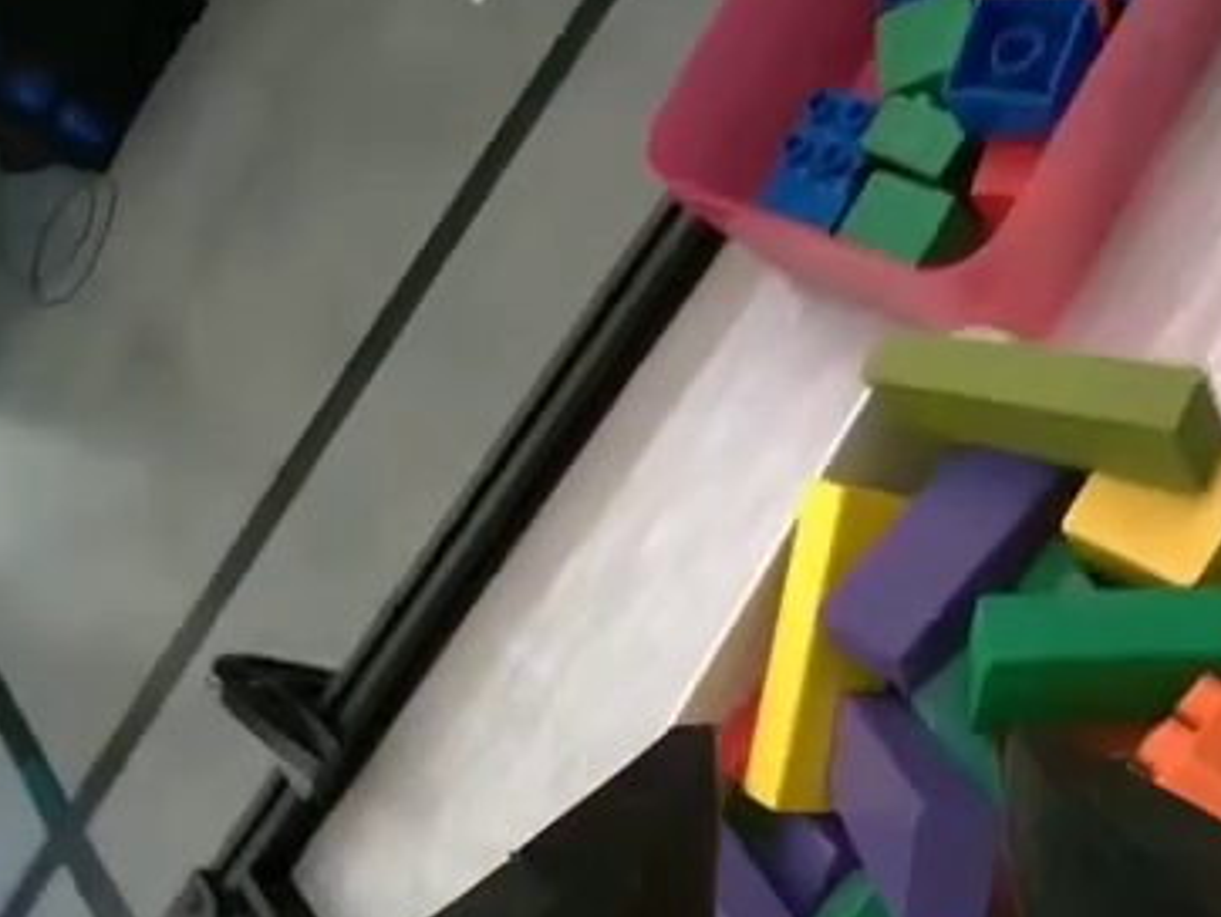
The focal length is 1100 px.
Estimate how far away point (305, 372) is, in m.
1.85
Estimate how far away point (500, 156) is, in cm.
174.7
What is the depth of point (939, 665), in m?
0.23
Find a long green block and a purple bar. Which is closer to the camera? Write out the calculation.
Long green block: pixel (1114, 416), depth ≈ 20.5 cm
Purple bar: pixel (966, 537), depth ≈ 23.6 cm
Depths: 20.5 < 23.6
Answer: long green block
